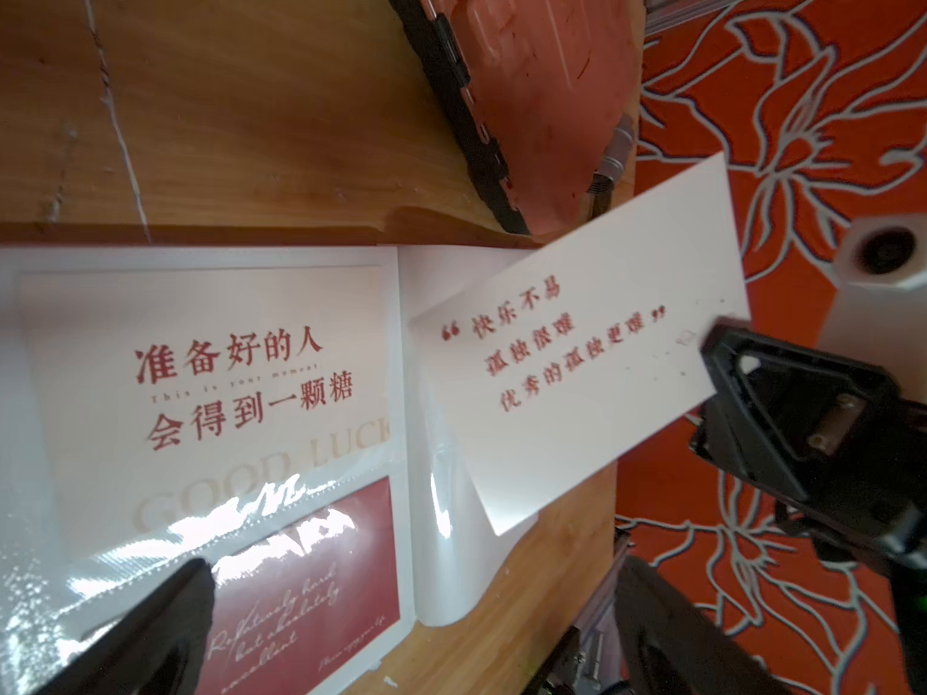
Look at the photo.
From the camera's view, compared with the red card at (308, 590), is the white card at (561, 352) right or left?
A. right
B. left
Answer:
A
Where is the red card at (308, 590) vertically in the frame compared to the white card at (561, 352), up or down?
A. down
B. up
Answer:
A
